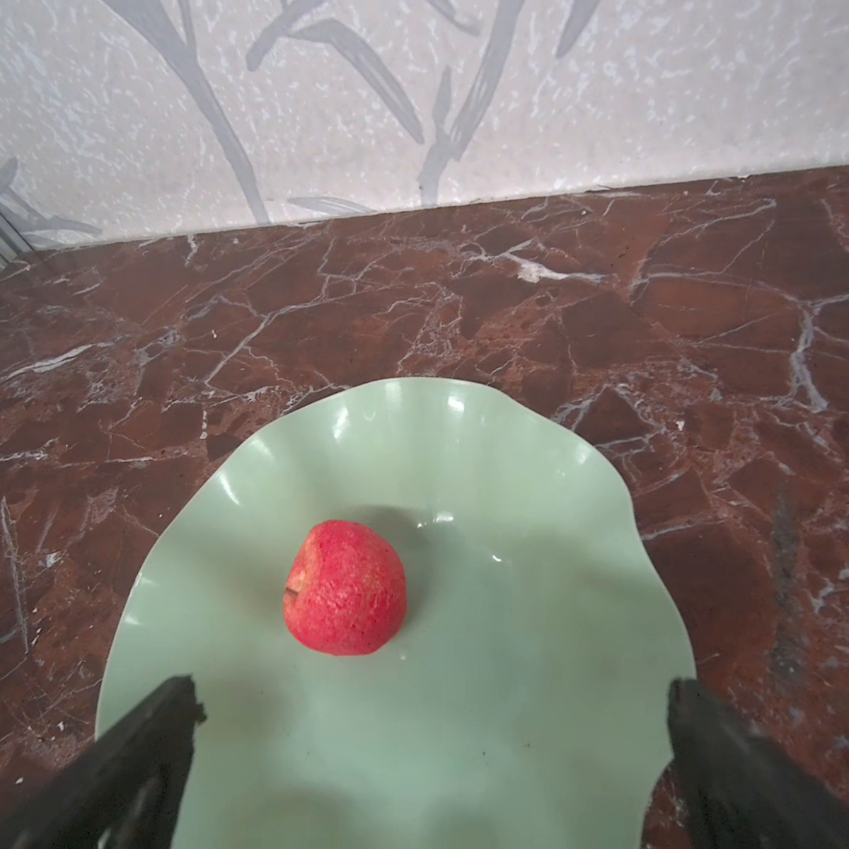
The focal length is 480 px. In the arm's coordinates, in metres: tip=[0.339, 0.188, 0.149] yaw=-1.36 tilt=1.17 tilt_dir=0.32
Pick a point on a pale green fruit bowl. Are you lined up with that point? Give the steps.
Pale green fruit bowl: pixel (498, 706)
Spot straight below the gripper: (498, 776)
Error right in the image ≈ 0.002 m
Error up in the image ≈ 0.023 m
Image right, in the arm's axes = (cos(yaw), sin(yaw)) = (cos(-1.36), sin(-1.36)) = (0.209, -0.978)
Image up, in the arm's axes = (-sin(yaw), cos(yaw)) = (0.978, 0.209)
Move = error right · image right + error up · image up = 0.002 · (0.209, -0.978) + 0.023 · (0.978, 0.209) = (0.023, 0.003) m
New position = tip + move = (0.339, 0.188) + (0.023, 0.003) = (0.362, 0.191) m
Length of the move = √(0.023² + 0.003²) = 0.023 m
Lined up (within 0.02 m)? 0.023 ≥ 0.02, so no
